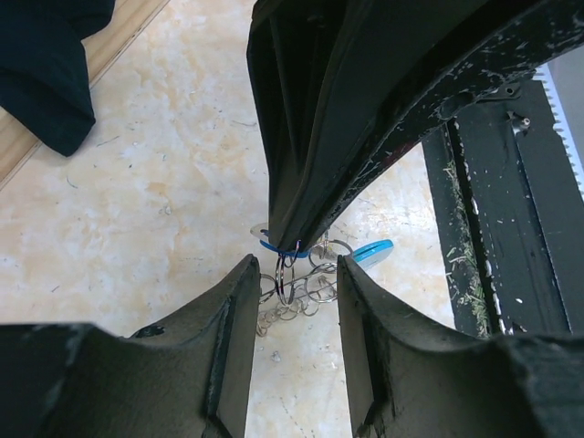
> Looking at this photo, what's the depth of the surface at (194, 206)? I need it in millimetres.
347 millimetres
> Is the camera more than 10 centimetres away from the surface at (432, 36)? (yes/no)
no
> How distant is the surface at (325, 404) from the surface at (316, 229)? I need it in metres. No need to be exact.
0.23 metres
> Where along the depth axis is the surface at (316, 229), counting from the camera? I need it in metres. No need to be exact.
0.13 metres
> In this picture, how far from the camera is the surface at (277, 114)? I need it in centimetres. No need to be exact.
13 centimetres
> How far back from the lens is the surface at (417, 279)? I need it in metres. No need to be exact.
0.33 metres
